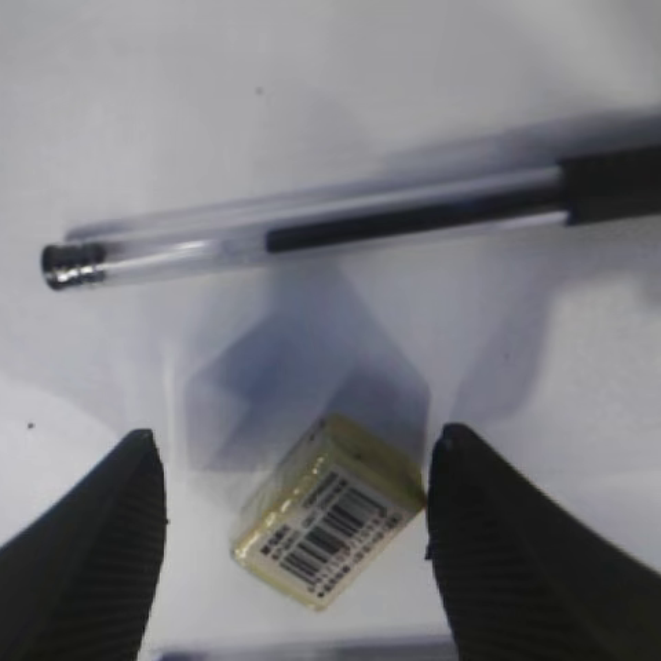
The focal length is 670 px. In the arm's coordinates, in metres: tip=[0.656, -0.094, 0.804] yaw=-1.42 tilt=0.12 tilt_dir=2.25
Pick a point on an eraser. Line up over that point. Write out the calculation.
Eraser: pixel (327, 511)
Spot straight below the gripper: (291, 444)
Gap right in the picture ≈ 0.007 m
Gap up in the picture ≈ -0.009 m
Picture right, in the arm's axes = (cos(yaw), sin(yaw)) = (cos(-1.42), sin(-1.42)) = (0.150, -0.989)
Picture up, in the arm's axes = (-sin(yaw), cos(yaw)) = (0.989, 0.150)
Move = gap right · picture right + gap up · picture up = 0.007 · (0.150, -0.989) + (-0.009) · (0.989, 0.150) = (-0.008, -0.008) m
New position = tip + move = (0.656, -0.094) + (-0.008, -0.008) = (0.648, -0.102) m
Distance to move = √((-0.008)² + (-0.008)²) = 0.011 m
Already lined up (within 0.02 m)? 0.011 < 0.02, so yes
